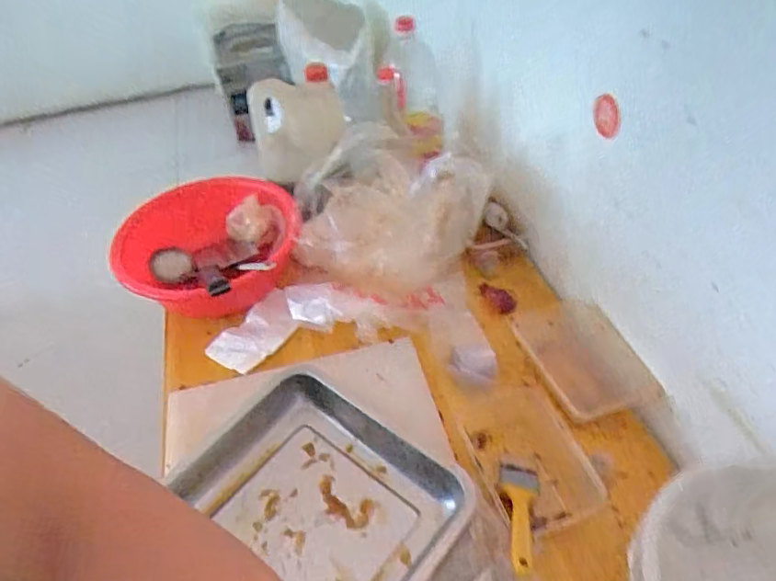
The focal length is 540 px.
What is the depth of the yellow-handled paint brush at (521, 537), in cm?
56.0
